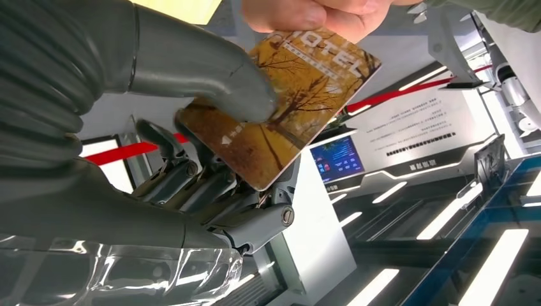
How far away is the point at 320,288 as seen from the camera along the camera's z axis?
3257mm

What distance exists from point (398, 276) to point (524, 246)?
117.4cm

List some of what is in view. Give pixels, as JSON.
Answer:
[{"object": "golden room key card", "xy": [281, 105]}]

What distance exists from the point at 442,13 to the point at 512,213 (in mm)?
2594

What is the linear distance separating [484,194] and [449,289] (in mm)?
1906

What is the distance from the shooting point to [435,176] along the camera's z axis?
5.953 meters

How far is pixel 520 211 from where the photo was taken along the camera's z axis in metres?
3.361

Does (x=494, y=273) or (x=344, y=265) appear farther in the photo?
(x=344, y=265)

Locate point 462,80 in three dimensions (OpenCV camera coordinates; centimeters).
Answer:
(192.5, -76.0, 271.7)

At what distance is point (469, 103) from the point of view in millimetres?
5617

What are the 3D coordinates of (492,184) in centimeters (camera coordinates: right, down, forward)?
(325.3, 40.8, 395.9)

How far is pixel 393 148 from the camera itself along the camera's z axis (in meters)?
6.405

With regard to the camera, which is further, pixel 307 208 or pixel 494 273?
pixel 307 208

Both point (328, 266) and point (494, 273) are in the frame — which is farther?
point (328, 266)

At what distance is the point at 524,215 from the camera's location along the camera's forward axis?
11.003 feet

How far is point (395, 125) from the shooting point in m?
6.333

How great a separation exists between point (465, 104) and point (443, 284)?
4.506 meters

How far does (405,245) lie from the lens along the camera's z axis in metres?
3.517
